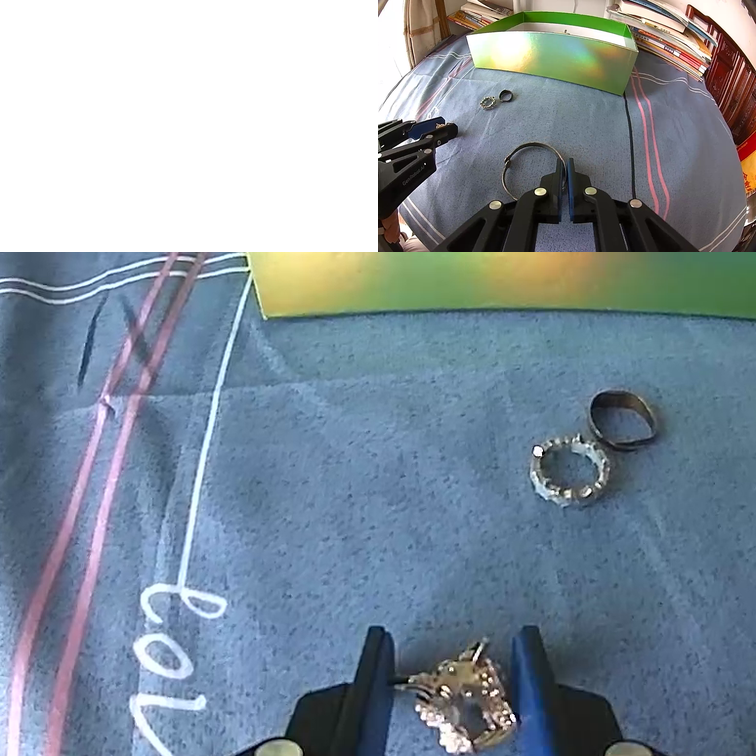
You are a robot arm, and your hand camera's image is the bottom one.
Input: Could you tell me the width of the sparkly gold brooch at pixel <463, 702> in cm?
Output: 1.9 cm.
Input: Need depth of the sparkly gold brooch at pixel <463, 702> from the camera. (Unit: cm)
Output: 12.2 cm.
